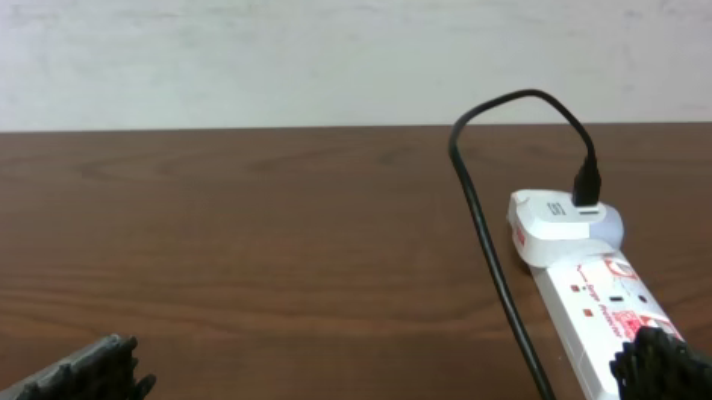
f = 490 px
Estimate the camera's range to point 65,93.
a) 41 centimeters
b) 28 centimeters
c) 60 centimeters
c
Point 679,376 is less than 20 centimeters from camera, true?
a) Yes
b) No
a
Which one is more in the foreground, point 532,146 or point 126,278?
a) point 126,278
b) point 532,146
a
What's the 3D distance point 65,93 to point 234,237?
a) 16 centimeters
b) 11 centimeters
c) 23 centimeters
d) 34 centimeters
d
